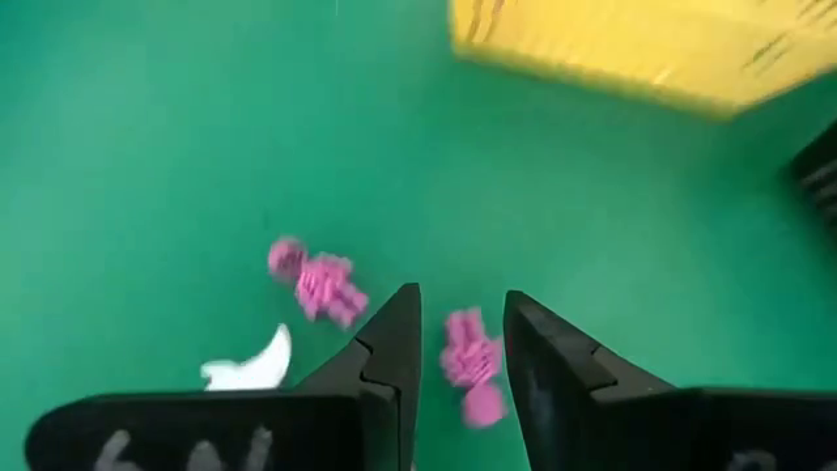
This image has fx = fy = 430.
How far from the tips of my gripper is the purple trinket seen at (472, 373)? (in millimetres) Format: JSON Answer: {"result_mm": 40}
